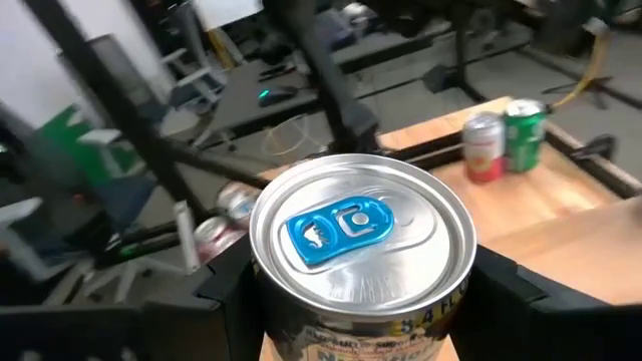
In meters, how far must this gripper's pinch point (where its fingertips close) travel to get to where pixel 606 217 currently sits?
0.347

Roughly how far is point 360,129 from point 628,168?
1726mm

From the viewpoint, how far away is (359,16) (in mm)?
1162

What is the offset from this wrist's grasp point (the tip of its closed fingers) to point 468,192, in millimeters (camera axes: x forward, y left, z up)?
(496, -253, -5)

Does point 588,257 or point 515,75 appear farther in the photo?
point 515,75

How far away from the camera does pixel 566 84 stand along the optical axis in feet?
7.519

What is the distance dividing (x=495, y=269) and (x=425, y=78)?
3.101 metres

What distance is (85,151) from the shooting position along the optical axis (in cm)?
186.6

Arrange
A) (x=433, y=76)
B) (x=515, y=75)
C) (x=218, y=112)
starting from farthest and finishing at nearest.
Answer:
(x=433, y=76), (x=515, y=75), (x=218, y=112)

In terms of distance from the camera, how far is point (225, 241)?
50.3 centimetres

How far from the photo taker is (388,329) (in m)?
0.061

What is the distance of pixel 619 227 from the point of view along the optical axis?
313 millimetres

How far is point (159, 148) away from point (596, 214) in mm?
639

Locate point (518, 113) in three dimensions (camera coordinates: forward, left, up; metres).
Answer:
(0.546, -0.322, 0.111)

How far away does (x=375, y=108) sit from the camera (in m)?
2.838

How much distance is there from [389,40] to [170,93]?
2.703 meters

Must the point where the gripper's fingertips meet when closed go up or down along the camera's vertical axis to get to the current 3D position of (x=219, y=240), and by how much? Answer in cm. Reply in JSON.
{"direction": "down", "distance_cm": 7.7}

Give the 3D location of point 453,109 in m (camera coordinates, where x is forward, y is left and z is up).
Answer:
(2.465, -0.961, 0.532)

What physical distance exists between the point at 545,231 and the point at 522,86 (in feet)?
8.407

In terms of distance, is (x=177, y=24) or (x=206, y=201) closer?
(x=206, y=201)

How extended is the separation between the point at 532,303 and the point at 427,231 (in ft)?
0.076

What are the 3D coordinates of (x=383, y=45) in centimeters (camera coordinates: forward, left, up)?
(95.4, -16.5, 39.5)

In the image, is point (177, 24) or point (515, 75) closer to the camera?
point (515, 75)

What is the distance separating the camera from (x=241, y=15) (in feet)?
9.904

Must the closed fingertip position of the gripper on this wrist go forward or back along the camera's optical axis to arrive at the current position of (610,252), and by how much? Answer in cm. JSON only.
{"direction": "forward", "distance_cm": 18.8}

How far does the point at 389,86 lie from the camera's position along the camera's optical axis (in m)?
3.086

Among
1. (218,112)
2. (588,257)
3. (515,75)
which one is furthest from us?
(515,75)
